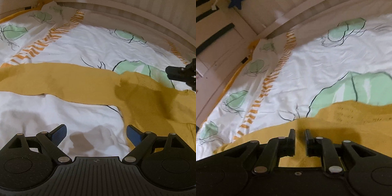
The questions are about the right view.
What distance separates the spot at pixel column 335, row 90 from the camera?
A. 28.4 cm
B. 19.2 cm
A
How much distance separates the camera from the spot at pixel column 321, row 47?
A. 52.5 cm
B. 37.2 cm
A
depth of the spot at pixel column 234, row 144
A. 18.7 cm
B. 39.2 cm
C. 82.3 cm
B
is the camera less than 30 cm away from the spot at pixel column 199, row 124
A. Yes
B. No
B
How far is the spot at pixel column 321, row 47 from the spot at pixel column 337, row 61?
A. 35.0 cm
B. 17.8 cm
B
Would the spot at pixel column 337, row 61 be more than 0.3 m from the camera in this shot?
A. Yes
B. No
A
